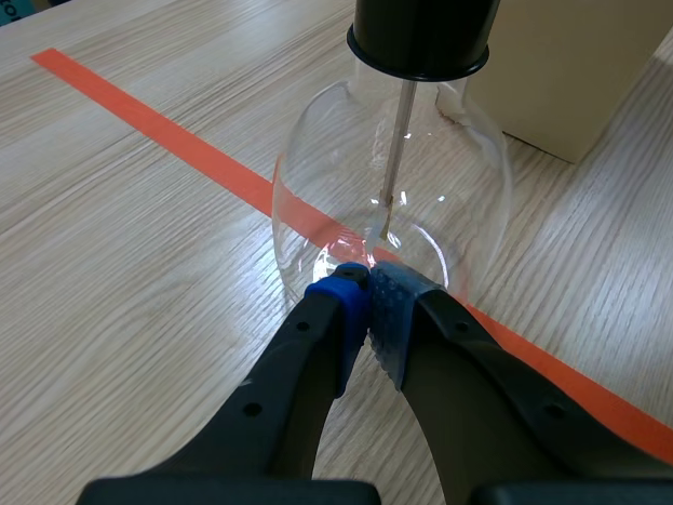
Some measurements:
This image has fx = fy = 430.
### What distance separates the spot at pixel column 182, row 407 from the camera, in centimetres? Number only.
17.2

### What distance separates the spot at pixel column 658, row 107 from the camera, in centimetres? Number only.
30.2

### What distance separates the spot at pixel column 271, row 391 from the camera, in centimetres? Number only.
7.1

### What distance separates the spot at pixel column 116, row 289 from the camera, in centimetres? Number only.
20.5

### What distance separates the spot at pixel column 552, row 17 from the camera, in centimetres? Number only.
22.2

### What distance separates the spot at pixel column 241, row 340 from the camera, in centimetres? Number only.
19.0

